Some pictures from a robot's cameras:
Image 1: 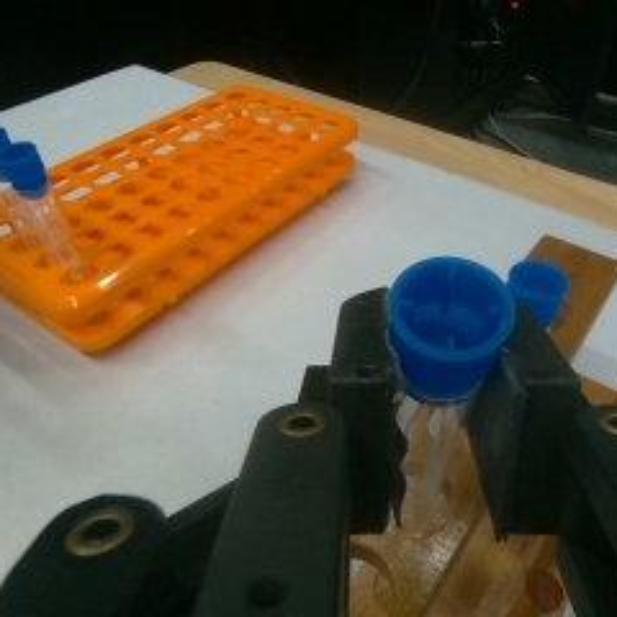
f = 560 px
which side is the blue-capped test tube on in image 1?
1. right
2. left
2

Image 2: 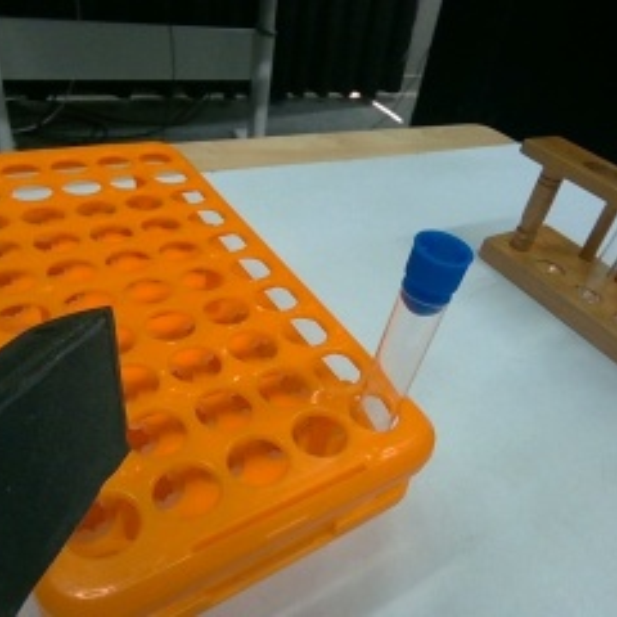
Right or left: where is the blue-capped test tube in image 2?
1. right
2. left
1

